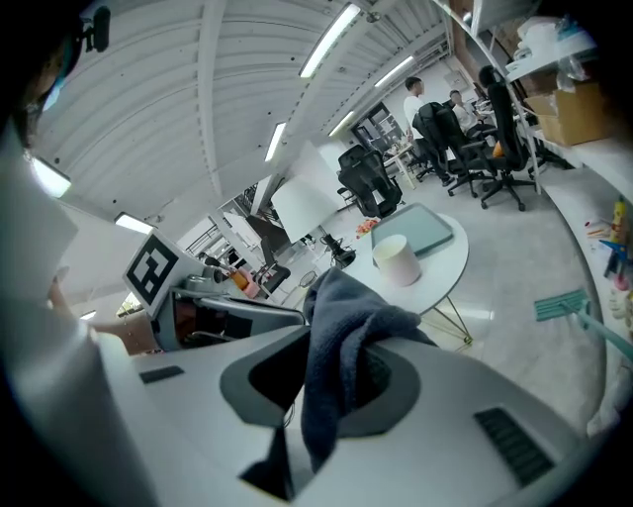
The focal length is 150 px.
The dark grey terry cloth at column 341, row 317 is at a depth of 8 cm.
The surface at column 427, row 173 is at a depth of 264 cm.
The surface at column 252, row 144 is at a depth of 268 cm.
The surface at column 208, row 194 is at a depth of 295 cm.
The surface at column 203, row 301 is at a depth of 11 cm.
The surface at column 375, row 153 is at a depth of 129 cm.
